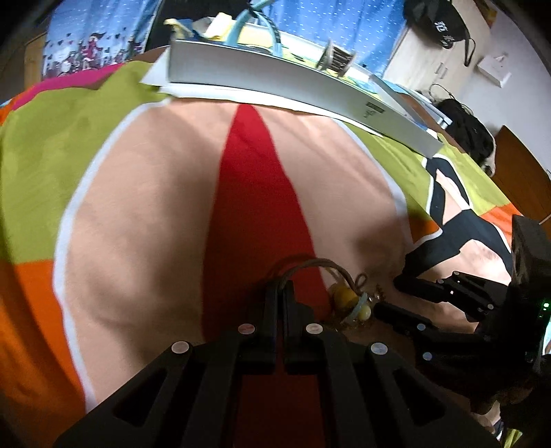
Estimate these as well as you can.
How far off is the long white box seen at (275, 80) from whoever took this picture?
It's about 13.1cm away.
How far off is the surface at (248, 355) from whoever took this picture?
It's about 6.9cm away.
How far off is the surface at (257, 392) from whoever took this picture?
It's about 9.3cm away.
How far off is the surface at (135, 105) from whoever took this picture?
It's about 10.0cm away.
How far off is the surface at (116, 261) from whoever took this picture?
It's about 7.9cm away.
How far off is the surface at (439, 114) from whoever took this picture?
It's about 61.1cm away.
